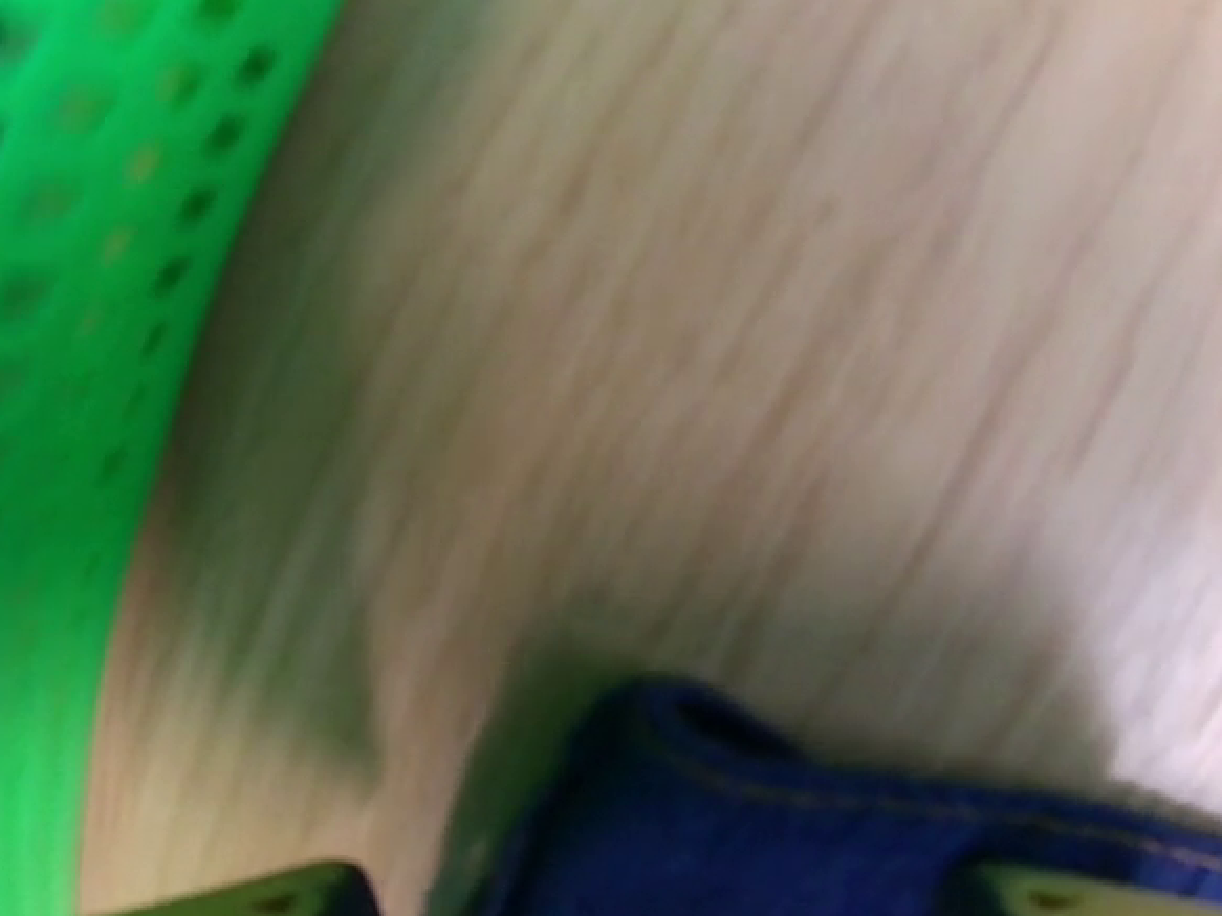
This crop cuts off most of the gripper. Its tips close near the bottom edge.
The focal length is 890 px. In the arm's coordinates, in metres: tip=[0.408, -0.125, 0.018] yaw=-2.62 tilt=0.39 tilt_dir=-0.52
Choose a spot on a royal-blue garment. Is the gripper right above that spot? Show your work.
Royal-blue garment: pixel (703, 914)
Where the gripper would land: (692, 891)
Offset right in the picture ≈ 0.001 m
Offset up in the picture ≈ -0.004 m
Picture right, in the arm's axes = (cos(yaw), sin(yaw)) = (cos(-2.62), sin(-2.62)) = (-0.867, -0.498)
Picture up, in the arm's axes = (-sin(yaw), cos(yaw)) = (0.498, -0.867)
Move = offset right × picture right + offset up × picture up = 0.001 × (-0.867, -0.498) + (-0.004) × (0.498, -0.867) = (-0.003, 0.003) m
Target = tip + move = (0.408, -0.125) + (-0.003, 0.003) = (0.405, -0.122) m
Length of the move = √((-0.003)² + 0.003²) = 0.004 m
Lined up (within 0.02 m)? 0.004 < 0.02, so yes
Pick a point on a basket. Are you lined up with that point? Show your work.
Basket: pixel (68, 22)
Where the gripper would land: (692, 891)
Offset right in the picture ≈ -0.035 m
Offset up in the picture ≈ 0.087 m
Picture right, in the arm's axes = (cos(yaw), sin(yaw)) = (cos(-2.62), sin(-2.62)) = (-0.867, -0.498)
Picture up, in the arm's axes = (-sin(yaw), cos(yaw)) = (0.498, -0.867)
Move = offset right × picture right + offset up × picture up = -0.035 × (-0.867, -0.498) + 0.087 × (0.498, -0.867) = (0.074, -0.058) m
Target = tip + move = (0.408, -0.125) + (0.074, -0.058) = (0.482, -0.183) m
Length of the move = √(0.074² + (-0.058)²) = 0.094 m
Lined up (within 0.02 m)? 0.094 ≥ 0.02, so no
